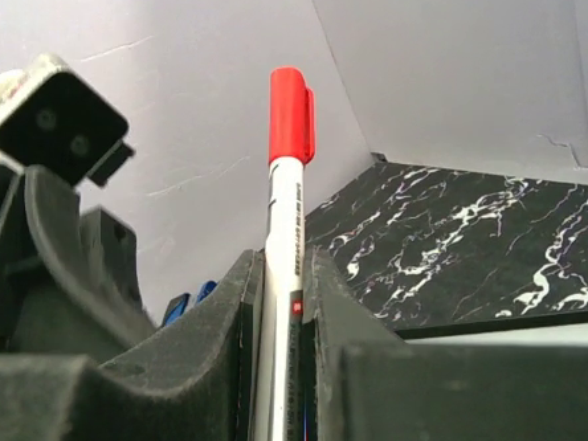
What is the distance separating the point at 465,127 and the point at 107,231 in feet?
2.16

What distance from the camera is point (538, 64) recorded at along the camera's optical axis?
64.6cm

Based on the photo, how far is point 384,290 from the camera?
0.63m

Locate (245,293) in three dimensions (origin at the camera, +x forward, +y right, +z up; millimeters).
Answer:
(113, -9, -14)

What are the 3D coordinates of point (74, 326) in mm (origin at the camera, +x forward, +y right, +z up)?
(168, -63, -30)

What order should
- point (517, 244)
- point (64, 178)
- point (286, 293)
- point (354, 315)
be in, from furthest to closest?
point (517, 244) → point (64, 178) → point (286, 293) → point (354, 315)

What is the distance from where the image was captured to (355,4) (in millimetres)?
810

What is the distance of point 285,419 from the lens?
0.11 meters

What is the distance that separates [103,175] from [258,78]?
0.62 metres

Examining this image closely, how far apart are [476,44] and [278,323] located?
25.99 inches

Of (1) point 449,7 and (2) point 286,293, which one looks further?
(1) point 449,7

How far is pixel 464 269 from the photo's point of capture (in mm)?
605

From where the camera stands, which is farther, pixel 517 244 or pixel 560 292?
pixel 517 244

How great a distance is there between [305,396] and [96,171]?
6.71 inches

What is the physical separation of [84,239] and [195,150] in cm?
60.6

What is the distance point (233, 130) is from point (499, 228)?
39.5 cm

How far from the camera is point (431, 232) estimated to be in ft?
2.26

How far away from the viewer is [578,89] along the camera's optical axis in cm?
62.4

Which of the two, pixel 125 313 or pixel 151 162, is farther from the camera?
pixel 151 162

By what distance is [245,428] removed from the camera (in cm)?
9.7

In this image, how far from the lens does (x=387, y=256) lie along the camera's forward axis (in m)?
0.69

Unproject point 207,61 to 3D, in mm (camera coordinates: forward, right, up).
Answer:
(787, -119, 219)

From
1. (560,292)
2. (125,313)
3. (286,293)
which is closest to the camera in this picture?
(286,293)
